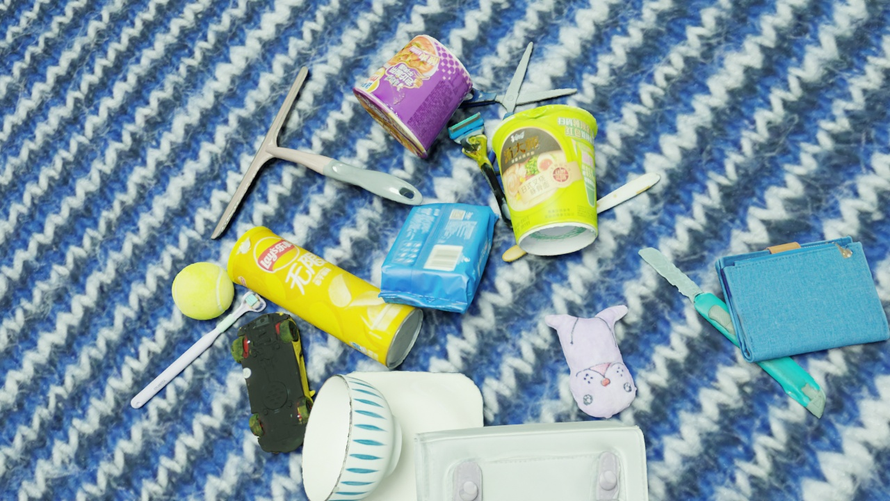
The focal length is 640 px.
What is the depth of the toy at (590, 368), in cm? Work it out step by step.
Opposite edges: (588, 318), (602, 418)
Physical size parallel to the image plane ≈ 9.9 cm
Size in the image = √((602 - 588)² + (418 - 318)²) = 101 px
Distance = focal length × physical size / size in the image = 640 × 9.9 / 101 = 62.7 cm
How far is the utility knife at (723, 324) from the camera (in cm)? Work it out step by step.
Opposite edges: (646, 248), (823, 411)
Physical size parallel to the image plane ≈ 23.5 cm
Size in the image = √((823 - 646)² + (411 - 248)²) = 241 px
Distance = focal length × physical size / size in the image = 640 × 23.5 / 241 = 62.4 cm
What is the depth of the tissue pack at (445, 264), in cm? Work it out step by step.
Opposite edges: (383, 261), (487, 261)
Physical size parallel to the image plane ≈ 10.8 cm
Size in the image = 487 - 383 = 104 px
Distance = focal length × physical size / size in the image = 640 × 10.8 / 104 = 66.5 cm
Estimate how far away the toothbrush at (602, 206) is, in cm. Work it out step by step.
Opposite edges: (502, 258), (659, 174)
Physical size parallel to the image plane ≈ 19.0 cm
Size in the image = √((659 - 502)² + (258 - 174)²) = 178 px
Distance = focal length × physical size / size in the image = 640 × 19.0 / 178 = 68.3 cm
